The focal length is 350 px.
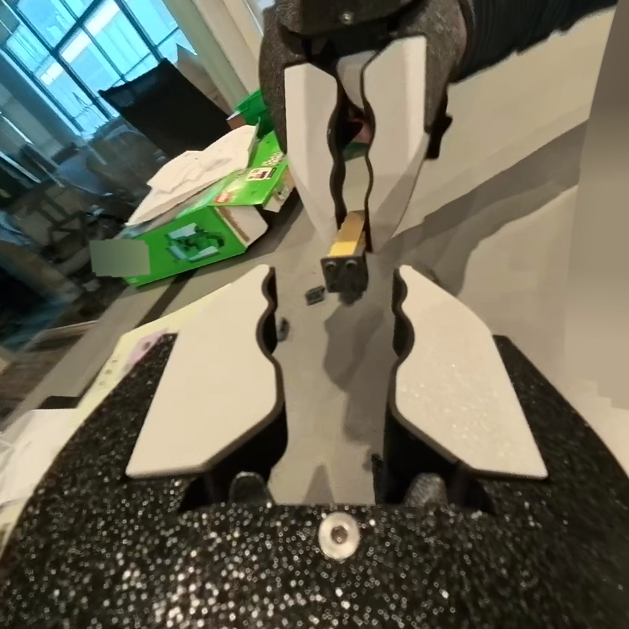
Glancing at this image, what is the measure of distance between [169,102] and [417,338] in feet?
5.234

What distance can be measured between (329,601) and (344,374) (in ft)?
0.632

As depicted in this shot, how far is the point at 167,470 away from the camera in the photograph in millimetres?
65

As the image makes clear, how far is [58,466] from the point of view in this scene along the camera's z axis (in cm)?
6.6

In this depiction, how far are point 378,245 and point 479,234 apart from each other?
0.141 metres

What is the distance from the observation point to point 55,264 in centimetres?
310.1

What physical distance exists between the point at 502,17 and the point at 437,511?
26.5cm

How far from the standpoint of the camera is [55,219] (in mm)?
3356

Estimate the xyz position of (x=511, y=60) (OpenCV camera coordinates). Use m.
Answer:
(0.277, -0.357, 0.446)

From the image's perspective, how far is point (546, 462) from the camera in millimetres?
63

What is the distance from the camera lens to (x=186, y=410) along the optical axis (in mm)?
75

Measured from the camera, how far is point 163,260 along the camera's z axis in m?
0.519

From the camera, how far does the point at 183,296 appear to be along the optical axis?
0.477 m

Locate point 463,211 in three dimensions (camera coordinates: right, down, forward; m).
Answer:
(0.129, -0.090, 0.285)

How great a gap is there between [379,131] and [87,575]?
162 millimetres

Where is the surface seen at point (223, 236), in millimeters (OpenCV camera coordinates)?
(-114, -104, 449)

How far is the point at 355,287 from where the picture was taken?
0.447 feet

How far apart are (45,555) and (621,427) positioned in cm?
18.6
